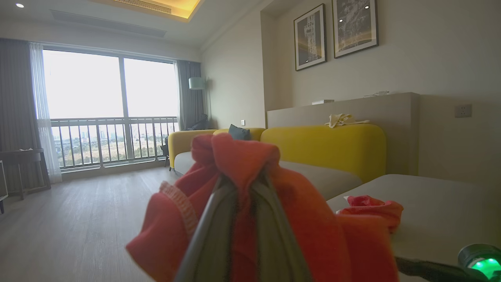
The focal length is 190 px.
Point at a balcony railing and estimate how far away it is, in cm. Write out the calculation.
Location: (110, 140)
Edge pixels: (114, 118), (115, 162)
Size in pixels = √((115 - 114)² + (162 - 118)²) = 44 px
Physical size ≈ 73.3 cm
Depth = focal length × physical size / size in pixels = 190 × 73.3 / 44 = 316.5 cm
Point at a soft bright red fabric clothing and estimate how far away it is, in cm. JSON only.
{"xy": [368, 206], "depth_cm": 53.5}
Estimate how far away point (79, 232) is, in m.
1.294
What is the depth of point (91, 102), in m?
2.915
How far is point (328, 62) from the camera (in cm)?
196.6
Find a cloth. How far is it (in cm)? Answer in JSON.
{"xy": [339, 120], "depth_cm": 142.7}
